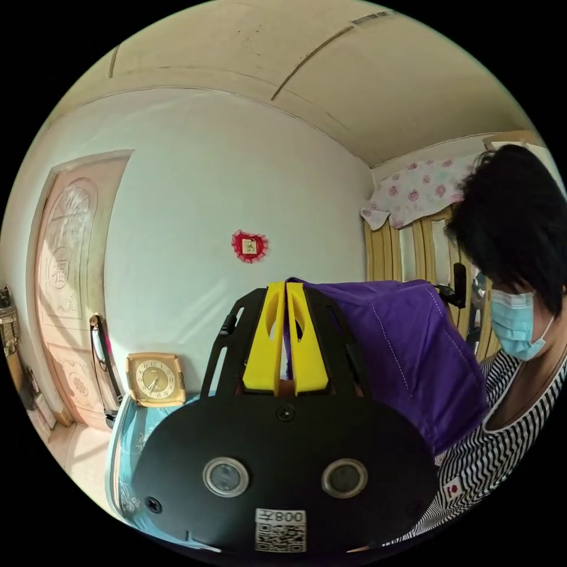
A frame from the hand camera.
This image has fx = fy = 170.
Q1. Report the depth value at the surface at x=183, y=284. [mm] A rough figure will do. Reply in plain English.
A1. That's 999 mm.

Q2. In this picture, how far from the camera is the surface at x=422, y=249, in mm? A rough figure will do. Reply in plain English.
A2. It's roughly 1365 mm from the lens.

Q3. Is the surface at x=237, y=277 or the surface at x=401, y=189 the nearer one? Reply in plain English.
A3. The surface at x=237, y=277 is the nearer one.

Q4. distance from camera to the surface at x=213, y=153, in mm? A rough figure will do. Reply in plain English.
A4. I'd say 1018 mm.

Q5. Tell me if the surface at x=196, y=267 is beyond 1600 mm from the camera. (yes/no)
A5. no

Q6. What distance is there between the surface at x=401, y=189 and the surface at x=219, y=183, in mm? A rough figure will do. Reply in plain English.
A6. Somewhere around 1947 mm.

